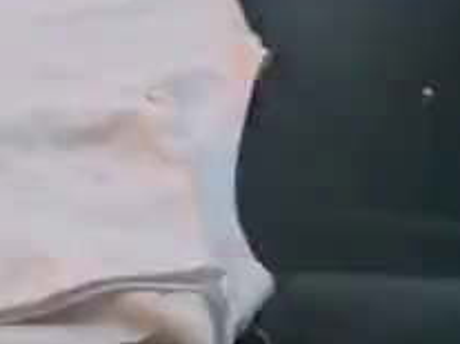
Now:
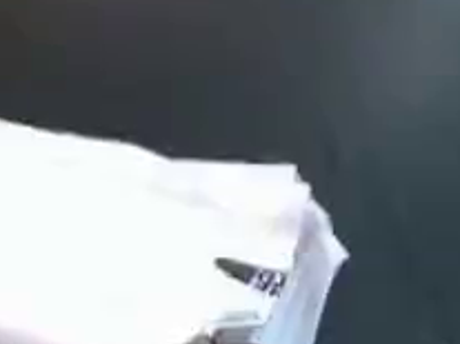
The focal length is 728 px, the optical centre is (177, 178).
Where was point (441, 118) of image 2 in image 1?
out of view
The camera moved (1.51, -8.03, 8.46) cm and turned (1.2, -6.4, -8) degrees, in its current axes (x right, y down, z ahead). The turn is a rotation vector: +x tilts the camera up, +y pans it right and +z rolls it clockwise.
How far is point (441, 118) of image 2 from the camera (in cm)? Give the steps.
Match in image 1: out of view, so can't triangulate
Estimated depth ≈ 38.6 cm
